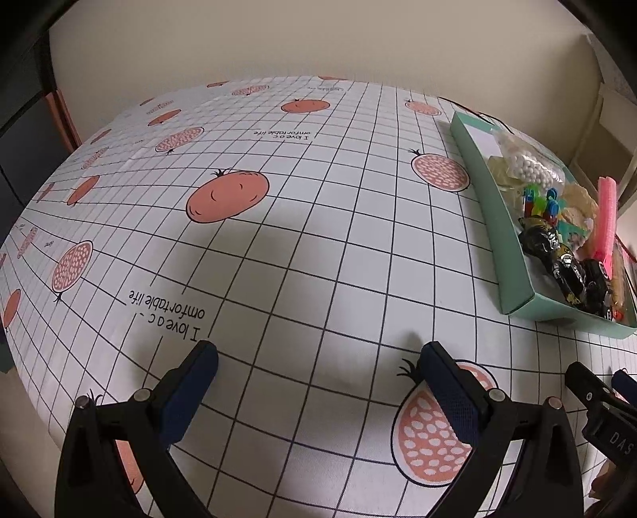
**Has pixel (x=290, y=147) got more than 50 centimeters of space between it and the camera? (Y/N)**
N.

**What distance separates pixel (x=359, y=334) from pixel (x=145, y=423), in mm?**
102 millimeters.

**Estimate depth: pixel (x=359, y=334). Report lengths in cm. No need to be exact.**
12 centimeters.

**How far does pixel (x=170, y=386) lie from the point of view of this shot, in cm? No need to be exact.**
7 centimeters.

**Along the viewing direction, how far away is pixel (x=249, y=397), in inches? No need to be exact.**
4 inches.

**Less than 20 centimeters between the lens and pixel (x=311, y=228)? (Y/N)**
Y.

